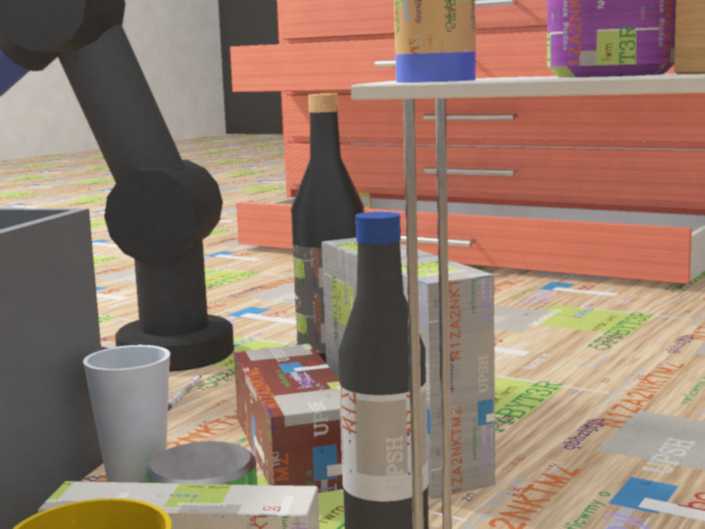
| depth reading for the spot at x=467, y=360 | 29.7 inches. |
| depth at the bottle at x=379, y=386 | 25.8 inches. |
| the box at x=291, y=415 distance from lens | 30.0 inches. |
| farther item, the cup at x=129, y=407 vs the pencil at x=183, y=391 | The pencil. |
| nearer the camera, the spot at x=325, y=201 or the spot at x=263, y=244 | The spot at x=325, y=201. |
